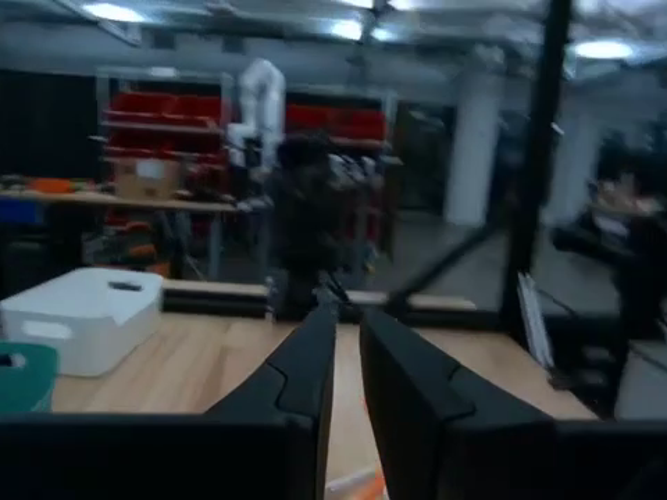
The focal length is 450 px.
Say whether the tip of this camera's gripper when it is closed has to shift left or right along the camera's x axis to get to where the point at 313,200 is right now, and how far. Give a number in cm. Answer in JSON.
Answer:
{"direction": "left", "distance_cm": 3.3}

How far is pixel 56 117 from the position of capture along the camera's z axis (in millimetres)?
3605

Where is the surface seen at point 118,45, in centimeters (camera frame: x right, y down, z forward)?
(-199.9, -190.7, 407.9)

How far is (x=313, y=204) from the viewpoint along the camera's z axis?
0.624 meters

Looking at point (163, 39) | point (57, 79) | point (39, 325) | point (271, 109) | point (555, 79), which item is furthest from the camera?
point (163, 39)

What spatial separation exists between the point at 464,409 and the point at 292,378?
0.082 feet

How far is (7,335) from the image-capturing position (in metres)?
0.511

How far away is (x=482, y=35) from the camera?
15.000 feet

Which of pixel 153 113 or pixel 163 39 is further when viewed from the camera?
pixel 163 39

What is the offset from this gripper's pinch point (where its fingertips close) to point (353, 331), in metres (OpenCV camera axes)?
(0.028, 0.114, 0.637)

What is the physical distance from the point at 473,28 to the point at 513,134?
1.160m

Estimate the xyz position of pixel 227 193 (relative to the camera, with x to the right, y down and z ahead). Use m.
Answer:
(-0.745, -0.392, 3.112)

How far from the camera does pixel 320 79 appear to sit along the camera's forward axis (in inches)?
175.44

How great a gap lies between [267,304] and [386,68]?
14.292 feet

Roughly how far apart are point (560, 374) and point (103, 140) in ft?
12.797

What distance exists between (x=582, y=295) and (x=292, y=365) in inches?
158.72

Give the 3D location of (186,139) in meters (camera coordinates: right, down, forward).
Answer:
(-1.219, -0.915, 3.679)

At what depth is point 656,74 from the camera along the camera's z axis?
452.9cm

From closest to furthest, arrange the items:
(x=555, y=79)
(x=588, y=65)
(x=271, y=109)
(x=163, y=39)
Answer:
(x=555, y=79) < (x=271, y=109) < (x=163, y=39) < (x=588, y=65)

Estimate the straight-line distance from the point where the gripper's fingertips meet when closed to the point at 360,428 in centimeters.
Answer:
41.0

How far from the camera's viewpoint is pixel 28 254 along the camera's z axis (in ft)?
8.563

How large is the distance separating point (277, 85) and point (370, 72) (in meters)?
2.306

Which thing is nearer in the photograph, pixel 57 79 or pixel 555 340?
pixel 555 340

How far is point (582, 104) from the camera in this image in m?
4.735

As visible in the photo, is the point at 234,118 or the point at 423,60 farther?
the point at 423,60

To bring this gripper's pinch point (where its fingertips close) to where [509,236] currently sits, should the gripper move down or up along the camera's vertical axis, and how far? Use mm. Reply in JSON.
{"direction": "up", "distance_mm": 43}

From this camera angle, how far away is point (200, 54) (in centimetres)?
426.5
